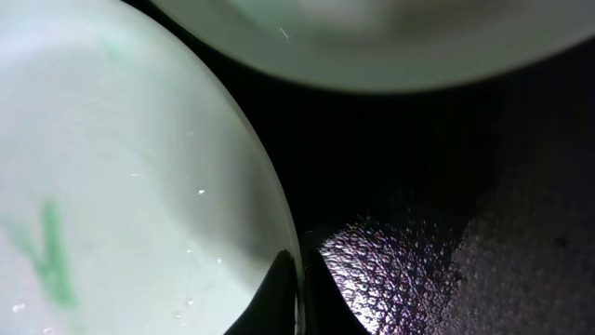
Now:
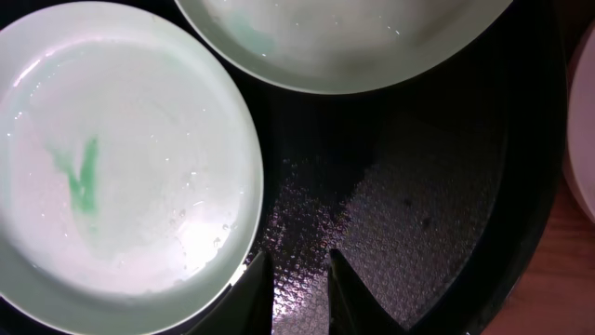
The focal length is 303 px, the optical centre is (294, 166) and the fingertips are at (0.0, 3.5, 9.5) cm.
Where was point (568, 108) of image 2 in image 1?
out of view
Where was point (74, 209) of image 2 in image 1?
[49, 302]
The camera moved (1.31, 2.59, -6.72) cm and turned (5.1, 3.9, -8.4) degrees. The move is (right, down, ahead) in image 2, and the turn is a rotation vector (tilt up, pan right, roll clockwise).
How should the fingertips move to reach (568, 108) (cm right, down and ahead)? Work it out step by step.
Same point in image 1: out of view, so can't triangulate
Depth by eye ~ 14.8 cm
Right of the camera ~ 13.6 cm
Down from the camera ~ -2.9 cm
From the fingertips = (right, down, depth) - fingertips = (13.6, -2.9, 14.8) - (0.0, 3.5, 9.5) = (13.6, -6.4, 5.3) cm
If I closed now, would that point be between the fingertips? no
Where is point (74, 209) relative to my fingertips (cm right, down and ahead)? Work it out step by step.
Same point in image 1: (49, 302)
Lens distortion: small
Without the rotation = (49, 302) rotated by (-5.1, -3.9, 8.4) degrees = (-20, 302)
Disparity in x = -20 - 74 = -94 px
Pixels from centre = -20 - 294 = -314 px
Depth = (focal length * move right - pixels from centre * move ahead) / disparity = (303 * 1.31 - (-314) * (-6.72)) / (-94) = (396.93 - 2110.08) / (-94) = -1713.15 / (-94) = 18.2 cm
Right of the camera ~ -13.4 cm
Down from the camera ~ 2.7 cm
From the fingertips = (right, down, depth) - fingertips = (-13.4, 2.7, 18.2) - (0.0, 3.5, 9.5) = (-13.4, -0.8, 8.7) cm
If I closed now, would that point be between the fingertips? no
